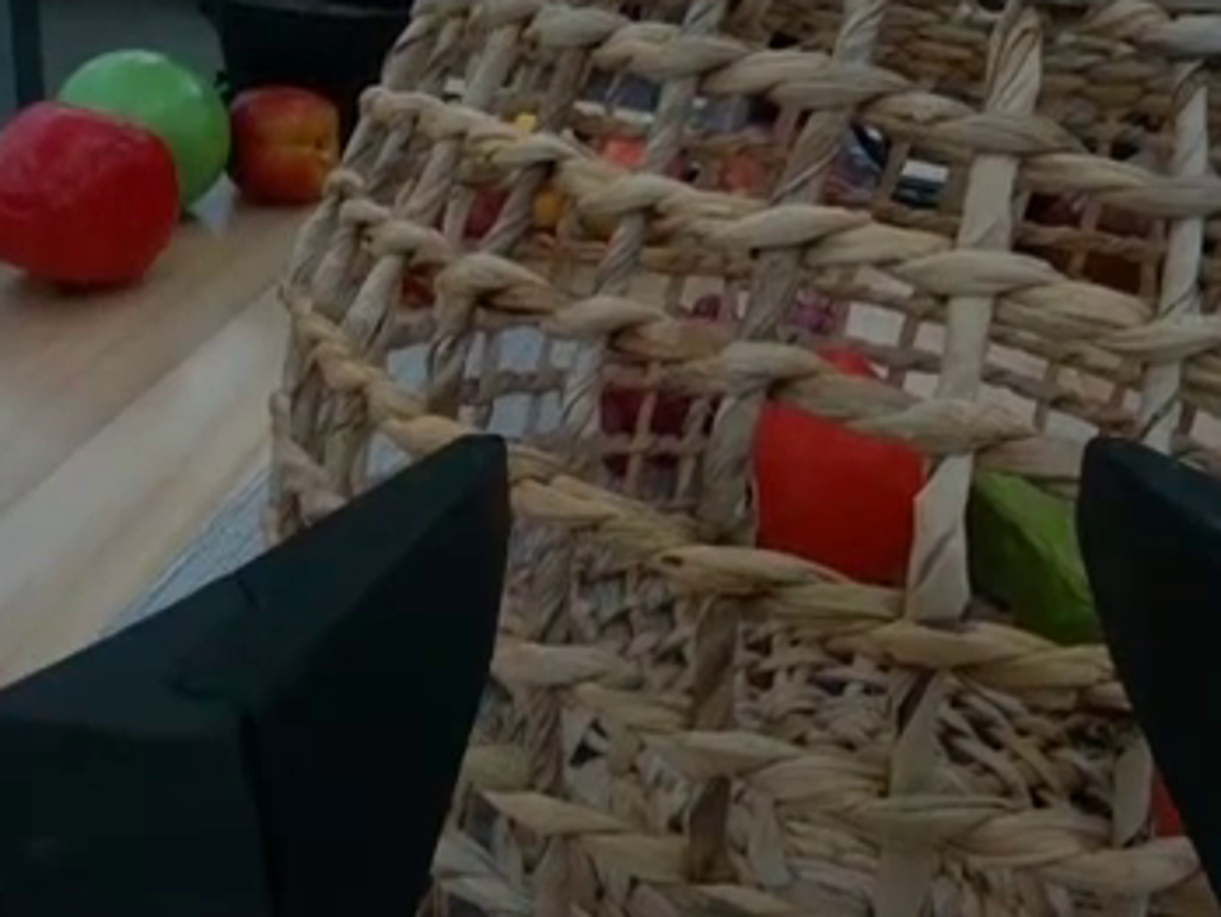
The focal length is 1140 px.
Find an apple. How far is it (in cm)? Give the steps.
Position in the image: (278, 117)
Opposite edges: (285, 89), (285, 204)
Span in the image = 204 − 89 = 115 px
Actual span ≈ 6.4 cm
Depth = focal length × actual span / span in the image = 1140 × 6.4 / 115 = 63.4 cm
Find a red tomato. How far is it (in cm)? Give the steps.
Position in the image: (68, 197)
Opposite edges: (46, 279), (101, 116)
Span in the image = √((101 − 46)² + (279 − 116)²) = 172 px
Actual span ≈ 7.4 cm
Depth = focal length × actual span / span in the image = 1140 × 7.4 / 172 = 49.0 cm
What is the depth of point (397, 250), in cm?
18.2
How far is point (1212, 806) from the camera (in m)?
0.085
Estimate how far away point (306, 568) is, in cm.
7.6
